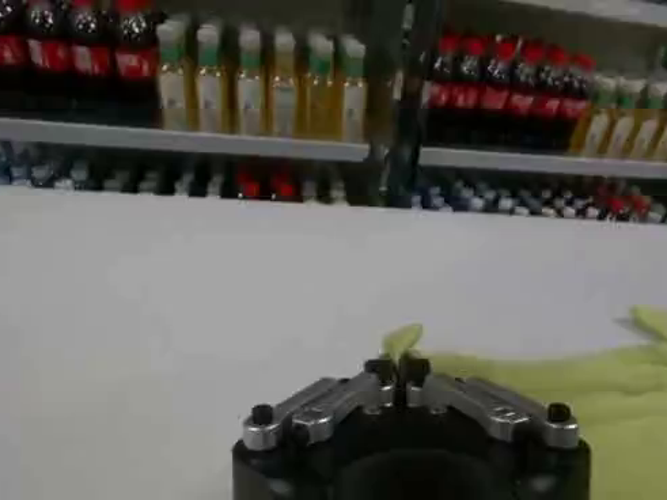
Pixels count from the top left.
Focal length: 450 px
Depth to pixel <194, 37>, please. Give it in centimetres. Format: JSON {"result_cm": 92.9}
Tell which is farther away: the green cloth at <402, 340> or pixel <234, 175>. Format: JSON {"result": "pixel <234, 175>"}
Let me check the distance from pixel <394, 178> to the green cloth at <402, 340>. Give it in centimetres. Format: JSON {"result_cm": 66.5}
